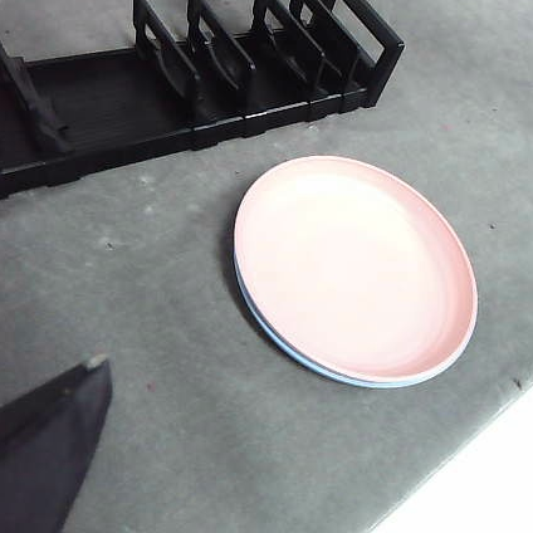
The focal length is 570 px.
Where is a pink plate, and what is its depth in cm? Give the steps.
Location: (355, 269)
Edges: (239, 212), (472, 328)
Size in the image = sqrt((472 - 239)**2 + (328 - 212)**2) = 260 px
Actual size ~ 19.8 cm
Distance from the camera = focal length * actual size / size in the image = 570 * 19.8 / 260 = 43.4 cm
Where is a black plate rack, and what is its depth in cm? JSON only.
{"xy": [16, 125], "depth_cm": 44.0}
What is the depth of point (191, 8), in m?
0.52
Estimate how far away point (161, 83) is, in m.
0.52
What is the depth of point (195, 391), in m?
0.37
